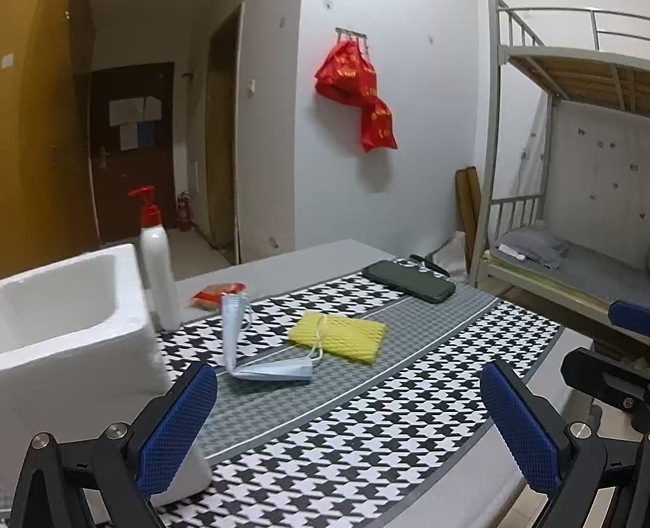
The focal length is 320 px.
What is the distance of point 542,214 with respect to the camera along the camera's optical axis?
1892 mm

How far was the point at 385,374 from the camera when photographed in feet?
1.117

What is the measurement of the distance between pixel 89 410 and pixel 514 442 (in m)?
0.201

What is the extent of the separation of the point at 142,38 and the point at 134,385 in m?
4.144

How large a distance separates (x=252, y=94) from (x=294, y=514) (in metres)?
1.968

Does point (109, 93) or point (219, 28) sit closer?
point (219, 28)

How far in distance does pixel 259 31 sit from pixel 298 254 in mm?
1617

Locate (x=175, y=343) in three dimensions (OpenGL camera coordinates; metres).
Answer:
(-0.202, -0.105, -0.385)

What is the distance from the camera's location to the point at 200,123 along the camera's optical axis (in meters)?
2.708

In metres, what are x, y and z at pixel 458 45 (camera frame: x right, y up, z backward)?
(0.935, 1.601, -1.774)

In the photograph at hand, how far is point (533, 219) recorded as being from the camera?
1.870 metres

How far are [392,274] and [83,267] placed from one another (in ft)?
1.569

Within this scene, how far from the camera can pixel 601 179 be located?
1466 millimetres

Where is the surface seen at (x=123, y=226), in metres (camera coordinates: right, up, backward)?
(-2.408, 0.454, -3.233)

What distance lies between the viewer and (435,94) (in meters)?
1.803

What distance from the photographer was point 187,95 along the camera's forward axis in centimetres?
305.8

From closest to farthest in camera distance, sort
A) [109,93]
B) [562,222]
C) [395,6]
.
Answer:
[395,6] → [562,222] → [109,93]

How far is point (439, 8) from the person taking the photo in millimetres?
1567

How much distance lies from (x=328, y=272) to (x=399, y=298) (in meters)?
0.153

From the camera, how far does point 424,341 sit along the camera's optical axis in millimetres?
398

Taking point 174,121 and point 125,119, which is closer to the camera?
point 125,119

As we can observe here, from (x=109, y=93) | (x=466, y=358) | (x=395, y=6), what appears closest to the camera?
(x=466, y=358)

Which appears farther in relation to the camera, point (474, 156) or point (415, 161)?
point (474, 156)
